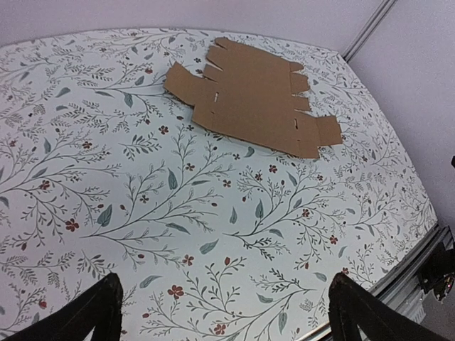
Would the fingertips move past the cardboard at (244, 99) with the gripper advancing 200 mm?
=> No
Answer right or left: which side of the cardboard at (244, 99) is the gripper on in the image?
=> left
